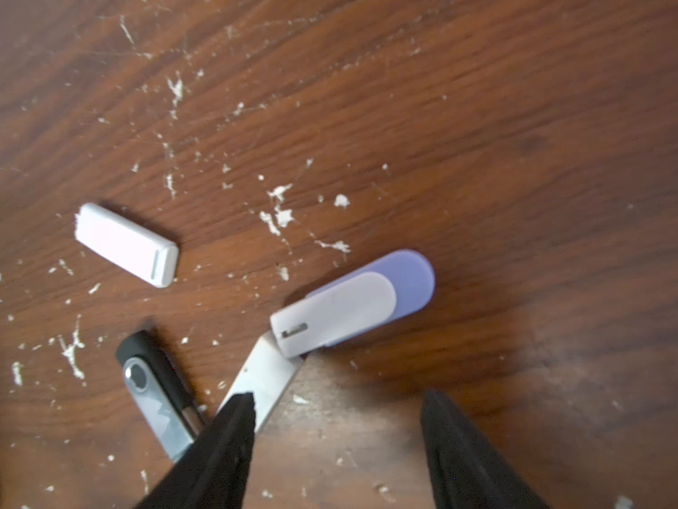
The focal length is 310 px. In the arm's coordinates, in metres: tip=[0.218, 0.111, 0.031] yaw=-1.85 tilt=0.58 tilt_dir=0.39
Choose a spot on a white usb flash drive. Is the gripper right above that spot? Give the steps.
White usb flash drive: at (118, 240)
Where the gripper would land: (356, 382)
Error right in the picture ≈ -0.118 m
Error up in the picture ≈ 0.047 m
Picture right, in the arm's axes = (cos(yaw), sin(yaw)) = (cos(-1.85), sin(-1.85)) = (-0.276, -0.961)
Picture up, in the arm's axes = (-sin(yaw), cos(yaw)) = (0.961, -0.276)
Move = error right · picture right + error up · picture up = -0.118 · (-0.276, -0.961) + 0.047 · (0.961, -0.276) = (0.078, 0.100) m
Target = tip + move = (0.218, 0.111) + (0.078, 0.100) = (0.296, 0.211) m
Distance to move = √(0.078² + 0.100²) = 0.127 m
Lined up (within 0.02 m)? 0.127 ≥ 0.02, so no
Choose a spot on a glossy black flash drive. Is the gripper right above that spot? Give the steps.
Glossy black flash drive: at (155, 380)
Where the gripper would land: (356, 382)
Error right in the picture ≈ -0.089 m
Error up in the picture ≈ -0.010 m
Picture right, in the arm's axes = (cos(yaw), sin(yaw)) = (cos(-1.85), sin(-1.85)) = (-0.276, -0.961)
Picture up, in the arm's axes = (-sin(yaw), cos(yaw)) = (0.961, -0.276)
Move = error right · picture right + error up · picture up = -0.089 · (-0.276, -0.961) + (-0.010) · (0.961, -0.276) = (0.015, 0.088) m
Target = tip + move = (0.218, 0.111) + (0.015, 0.088) = (0.233, 0.199) m
Distance to move = √(0.015² + 0.088²) = 0.089 m
Lined up (within 0.02 m)? 0.089 ≥ 0.02, so no
